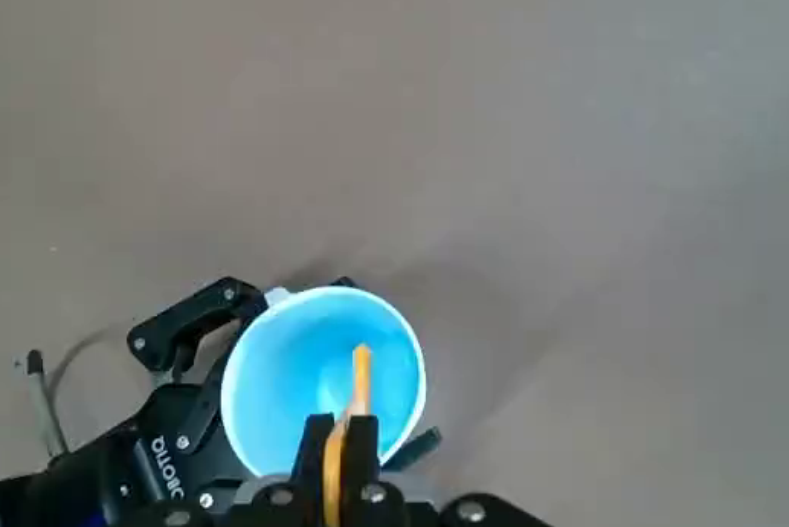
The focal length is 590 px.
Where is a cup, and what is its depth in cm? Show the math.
Position in the image: (290, 364)
Edges: (222, 384), (425, 376)
Size in pixels = √((425 − 222)² + (384 − 376)²) = 203 px
Physical size ≈ 7.7 cm
Distance = focal length × physical size ÷ size in pixels = 590 × 7.7 ÷ 203 = 22.4 cm
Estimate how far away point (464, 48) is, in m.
0.320
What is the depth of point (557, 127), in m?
0.301
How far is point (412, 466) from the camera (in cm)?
29.3
